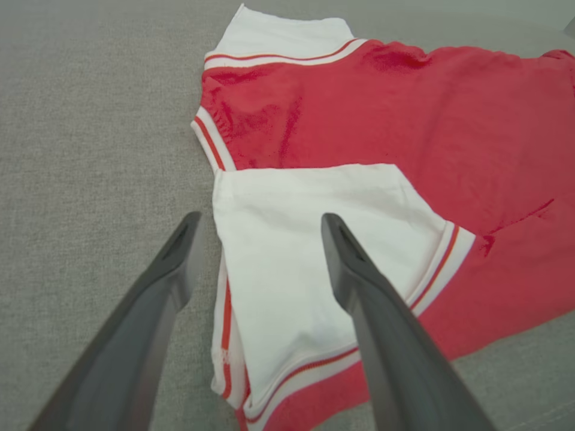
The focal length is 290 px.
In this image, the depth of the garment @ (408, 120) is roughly 24.1 centimetres.
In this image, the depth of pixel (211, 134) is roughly 19.0 centimetres.
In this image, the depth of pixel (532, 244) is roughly 19.9 centimetres.
